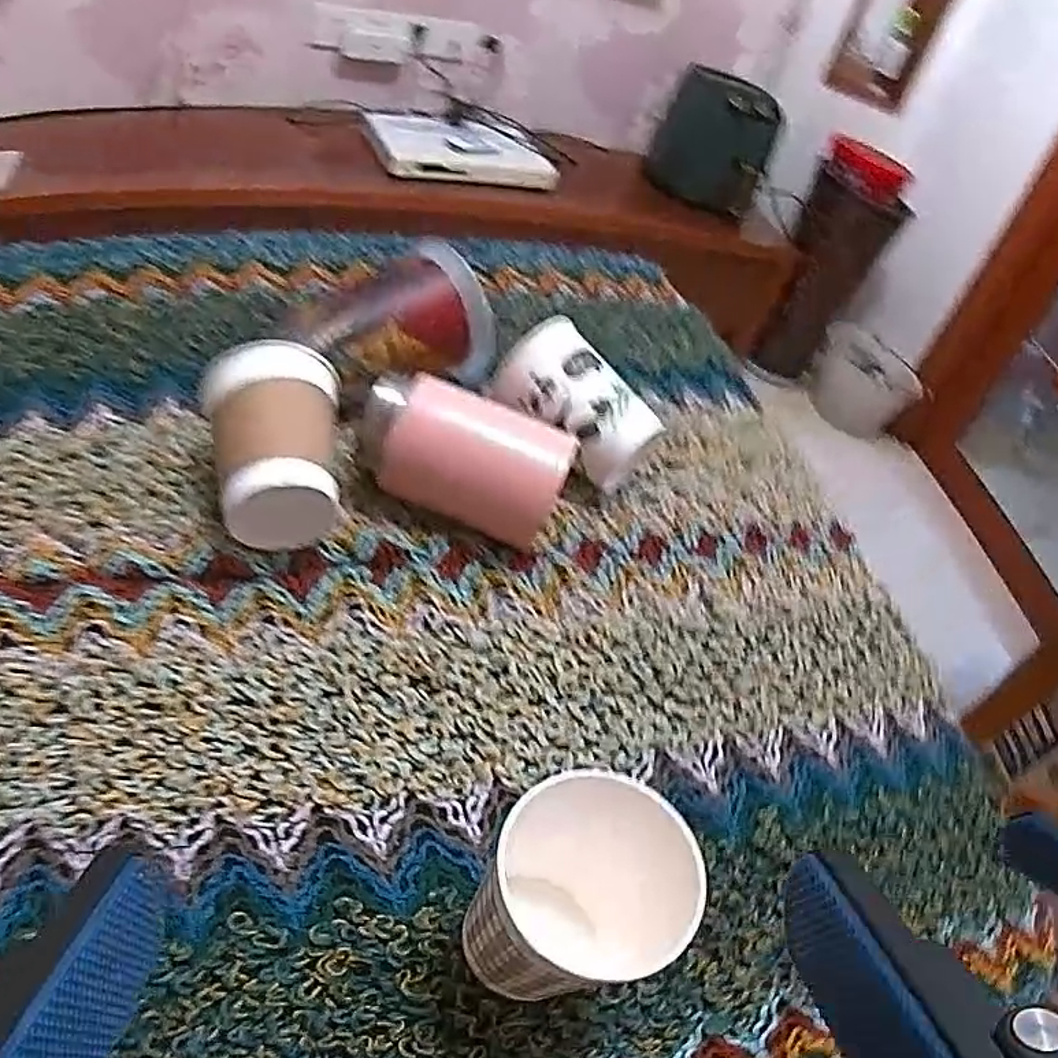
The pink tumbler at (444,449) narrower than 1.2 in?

No

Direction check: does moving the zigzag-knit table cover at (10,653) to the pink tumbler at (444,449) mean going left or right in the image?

Right

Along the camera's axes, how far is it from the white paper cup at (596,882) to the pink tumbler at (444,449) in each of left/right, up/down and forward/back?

2 in left, 7 in up and 5 in forward

